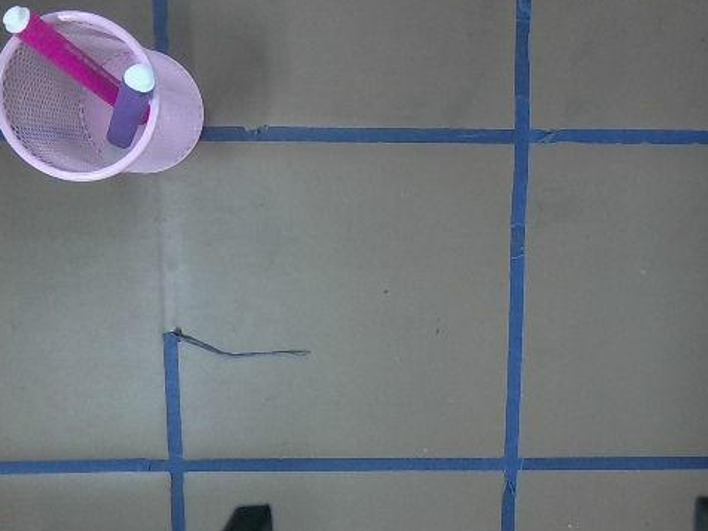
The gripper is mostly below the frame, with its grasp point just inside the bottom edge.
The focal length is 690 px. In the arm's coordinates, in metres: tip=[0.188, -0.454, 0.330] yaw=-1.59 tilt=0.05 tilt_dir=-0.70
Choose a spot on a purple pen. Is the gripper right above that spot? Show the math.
Purple pen: at (133, 100)
Going straight down, the gripper lands at: (432, 313)
Gap right in the picture ~ -0.161 m
Gap up in the picture ~ 0.134 m
Picture right, in the arm's axes = (cos(yaw), sin(yaw)) = (cos(-1.59), sin(-1.59)) = (-0.019, -1.000)
Picture up, in the arm's axes = (-sin(yaw), cos(yaw)) = (1.000, -0.019)
Move = gap right * picture right + gap up * picture up = -0.161 * (-0.019, -1.000) + 0.134 * (1.000, -0.019) = (0.137, 0.158) m
New position = tip + move = (0.188, -0.454) + (0.137, 0.158) = (0.325, -0.296) m
Distance to move = sqrt(0.137**2 + 0.158**2) = 0.209 m
Lined up (within 0.02 m)? 0.209 >= 0.02, so no
